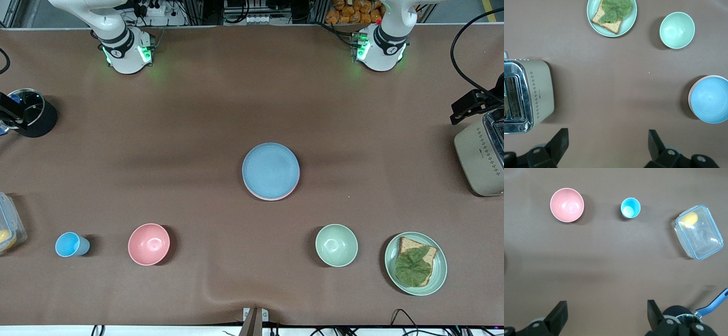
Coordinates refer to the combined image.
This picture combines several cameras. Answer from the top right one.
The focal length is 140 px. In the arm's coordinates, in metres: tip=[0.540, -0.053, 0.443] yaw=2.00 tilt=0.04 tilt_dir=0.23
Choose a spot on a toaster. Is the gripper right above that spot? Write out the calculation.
Toaster: at (528, 94)
Spot straight below the gripper: (615, 86)
Error right in the image ~ -0.281 m
Error up in the image ~ 0.002 m
Image right, in the arm's axes = (cos(yaw), sin(yaw)) = (cos(2.00), sin(2.00)) = (-0.416, 0.909)
Image up, in the arm's axes = (-sin(yaw), cos(yaw)) = (-0.909, -0.416)
Move = error right * image right + error up * image up = -0.281 * (-0.416, 0.909) + 0.002 * (-0.909, -0.416) = (0.115, -0.256) m
New position = tip + move = (0.540, -0.053) + (0.115, -0.256) = (0.655, -0.309) m
Length of the move = sqrt(0.115**2 + (-0.256)**2) = 0.281 m
Lined up (within 0.02 m)? 0.281 >= 0.02, so no
